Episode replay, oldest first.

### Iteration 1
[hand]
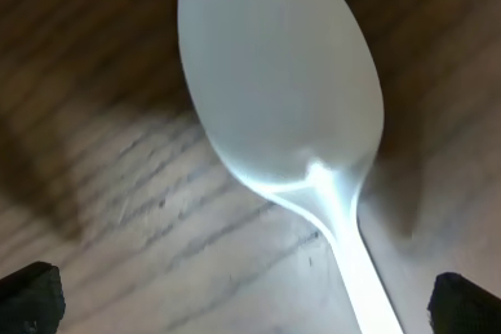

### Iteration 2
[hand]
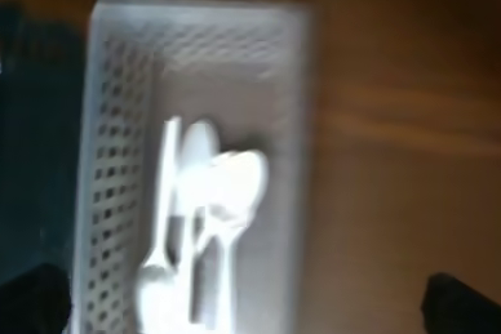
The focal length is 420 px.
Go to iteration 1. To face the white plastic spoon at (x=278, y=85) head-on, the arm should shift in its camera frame up.
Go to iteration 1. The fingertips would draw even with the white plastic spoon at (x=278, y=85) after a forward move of 1.0 cm.
